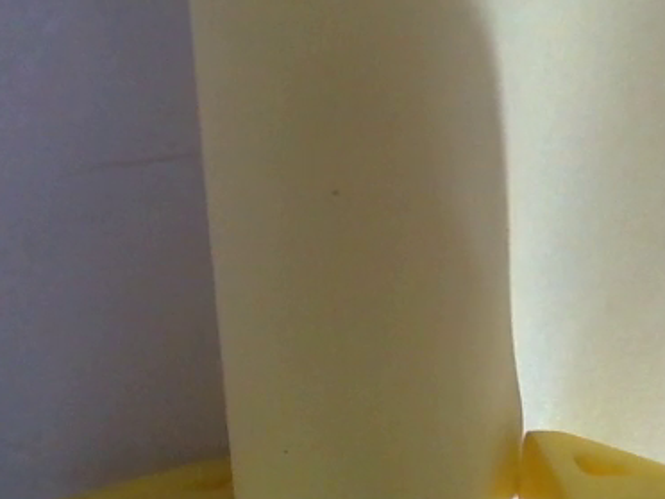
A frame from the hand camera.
1. In this image, is the sheet at (363, 226) over 4 inches away from the camera? Answer yes or no.
No.
2. Please report the distance between the lens and the spot at pixel (401, 77). Report lengths in inches. Number only.
2.4
3. The spot at pixel (224, 274) — depth (inches)? Number only.
2.5
